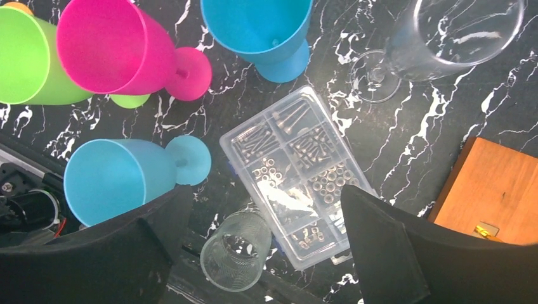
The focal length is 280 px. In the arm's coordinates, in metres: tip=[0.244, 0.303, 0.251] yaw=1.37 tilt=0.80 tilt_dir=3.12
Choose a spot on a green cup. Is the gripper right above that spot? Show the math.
Green cup: pixel (23, 45)
Where the gripper would land: (293, 156)
Offset right in the picture ≈ -0.258 m
Offset up in the picture ≈ 0.117 m
Picture right, in the arm's axes = (cos(yaw), sin(yaw)) = (cos(1.37), sin(1.37)) = (0.199, 0.980)
Picture up, in the arm's axes = (-sin(yaw), cos(yaw)) = (-0.980, 0.199)
Move = offset right · picture right + offset up · picture up = -0.258 · (0.199, 0.980) + 0.117 · (-0.980, 0.199) = (-0.166, -0.230) m
New position = tip + move = (0.244, 0.303) + (-0.166, -0.230) = (0.078, 0.073) m
Distance to move = √((-0.166)² + (-0.230)²) = 0.284 m
Lined up (within 0.02 m)? 0.284 ≥ 0.02, so no
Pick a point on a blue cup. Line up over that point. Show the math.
Blue cup: pixel (258, 28)
Where the gripper would land: (293, 156)
Offset right in the picture ≈ -0.035 m
Offset up in the picture ≈ 0.143 m
Picture right, in the arm's axes = (cos(yaw), sin(yaw)) = (cos(1.37), sin(1.37)) = (0.199, 0.980)
Picture up, in the arm's axes = (-sin(yaw), cos(yaw)) = (-0.980, 0.199)
Move = offset right · picture right + offset up · picture up = -0.035 · (0.199, 0.980) + 0.143 · (-0.980, 0.199) = (-0.147, -0.006) m
New position = tip + move = (0.244, 0.303) + (-0.147, -0.006) = (0.097, 0.297) m
Distance to move = √((-0.147)² + (-0.006)²) = 0.147 m
Lined up already (within 0.02 m)? 0.147 ≥ 0.02, so no
